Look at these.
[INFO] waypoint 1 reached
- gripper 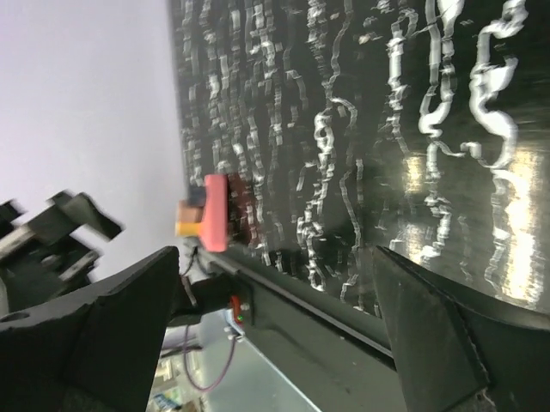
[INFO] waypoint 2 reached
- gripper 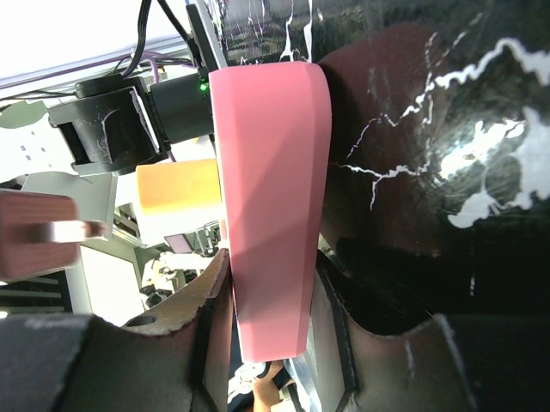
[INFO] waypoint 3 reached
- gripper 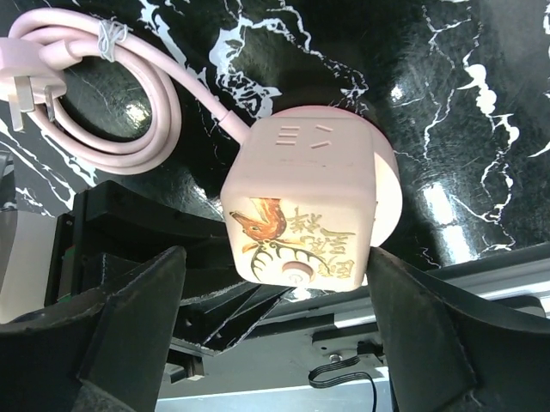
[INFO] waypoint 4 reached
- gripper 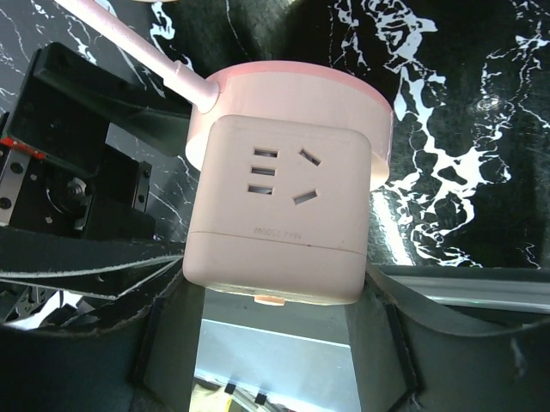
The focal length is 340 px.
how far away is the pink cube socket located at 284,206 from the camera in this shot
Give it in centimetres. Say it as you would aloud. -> Eleven centimetres
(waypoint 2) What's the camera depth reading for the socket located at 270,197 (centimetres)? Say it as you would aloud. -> Nine centimetres
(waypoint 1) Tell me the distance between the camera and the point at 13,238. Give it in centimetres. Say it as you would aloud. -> Thirty-six centimetres
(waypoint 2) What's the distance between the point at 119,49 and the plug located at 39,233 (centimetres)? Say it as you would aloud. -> Sixty-six centimetres
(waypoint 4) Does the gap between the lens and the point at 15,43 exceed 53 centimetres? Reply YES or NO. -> NO
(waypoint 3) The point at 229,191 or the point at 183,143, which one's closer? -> The point at 229,191
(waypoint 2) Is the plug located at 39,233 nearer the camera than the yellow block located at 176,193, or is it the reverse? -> The plug
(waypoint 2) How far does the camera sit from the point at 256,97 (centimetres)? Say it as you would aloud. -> Eight centimetres
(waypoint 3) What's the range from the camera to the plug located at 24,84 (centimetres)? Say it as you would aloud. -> Seventeen centimetres
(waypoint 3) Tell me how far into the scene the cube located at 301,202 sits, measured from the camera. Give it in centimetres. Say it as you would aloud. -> Twelve centimetres
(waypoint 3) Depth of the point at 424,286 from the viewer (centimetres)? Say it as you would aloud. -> Ten centimetres
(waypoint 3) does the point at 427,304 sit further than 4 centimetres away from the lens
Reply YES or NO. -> YES
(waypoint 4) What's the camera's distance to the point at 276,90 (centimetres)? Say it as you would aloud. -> Thirteen centimetres
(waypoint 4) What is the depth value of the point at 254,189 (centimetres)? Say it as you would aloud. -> Eleven centimetres
